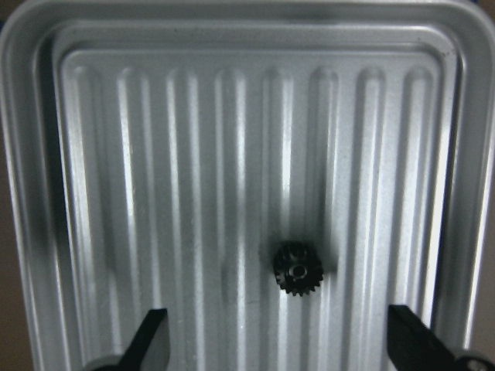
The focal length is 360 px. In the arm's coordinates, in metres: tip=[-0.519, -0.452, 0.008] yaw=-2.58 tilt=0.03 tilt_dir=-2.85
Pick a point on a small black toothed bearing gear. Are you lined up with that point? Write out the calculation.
Small black toothed bearing gear: pixel (298, 270)
Going straight down, the gripper lands at: (273, 304)
Error right in the picture ≈ 0.011 m
Error up in the picture ≈ 0.021 m
Picture right, in the arm's axes = (cos(yaw), sin(yaw)) = (cos(-2.58), sin(-2.58)) = (-0.846, -0.533)
Picture up, in the arm's axes = (-sin(yaw), cos(yaw)) = (0.533, -0.846)
Move = error right * picture right + error up * picture up = 0.011 * (-0.846, -0.533) + 0.021 * (0.533, -0.846) = (0.002, -0.024) m
New position = tip + move = (-0.519, -0.452) + (0.002, -0.024) = (-0.517, -0.476) m
Length of the move = sqrt(0.002^2 + (-0.024)^2) = 0.024 m
Lined up (within 0.02 m)? 0.024 >= 0.02, so no
